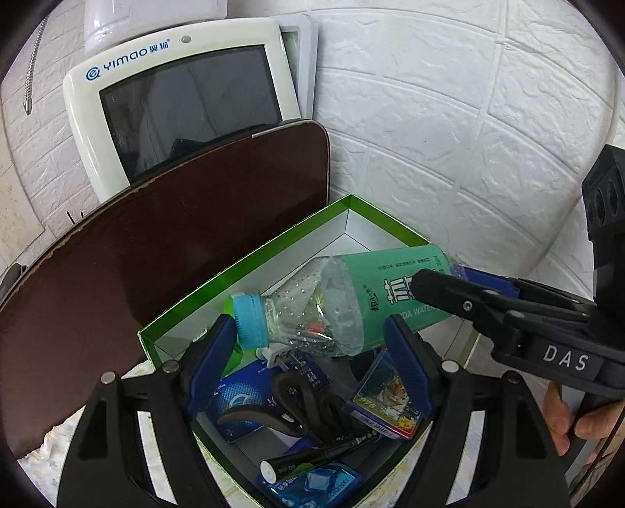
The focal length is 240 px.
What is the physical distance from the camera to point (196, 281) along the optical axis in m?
0.19

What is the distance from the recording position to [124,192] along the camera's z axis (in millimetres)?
110

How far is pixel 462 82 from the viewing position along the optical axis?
12.2 centimetres

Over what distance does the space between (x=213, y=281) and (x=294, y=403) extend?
11.8 centimetres

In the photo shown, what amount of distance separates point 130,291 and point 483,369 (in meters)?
0.37

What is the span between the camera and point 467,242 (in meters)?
0.20

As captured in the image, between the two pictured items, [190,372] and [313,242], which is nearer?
[190,372]

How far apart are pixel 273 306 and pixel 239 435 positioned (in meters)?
0.13

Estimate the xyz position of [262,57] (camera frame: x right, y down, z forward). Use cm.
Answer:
(-5.0, -19.1, 16.8)

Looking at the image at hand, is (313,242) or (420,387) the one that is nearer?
(420,387)

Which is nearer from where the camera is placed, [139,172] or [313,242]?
[139,172]

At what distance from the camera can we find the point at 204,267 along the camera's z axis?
0.19 m

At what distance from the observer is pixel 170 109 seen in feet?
0.45

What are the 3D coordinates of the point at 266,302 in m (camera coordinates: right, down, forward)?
(-0.026, 0.025, 0.127)

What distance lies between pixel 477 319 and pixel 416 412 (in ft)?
0.33

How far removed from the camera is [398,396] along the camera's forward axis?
148mm

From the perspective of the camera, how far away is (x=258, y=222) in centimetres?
21.6

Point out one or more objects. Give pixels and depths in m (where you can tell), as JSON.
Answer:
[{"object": "white YIMAO appliance", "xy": [175, 97], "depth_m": 0.135}, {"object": "green-rimmed white box", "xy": [242, 266], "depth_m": 0.210}, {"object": "clear soda water bottle", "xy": [351, 305]}, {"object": "blue packet", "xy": [242, 399]}, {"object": "black cable", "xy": [308, 406]}, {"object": "white embossed wall", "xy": [449, 136], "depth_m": 0.161}]
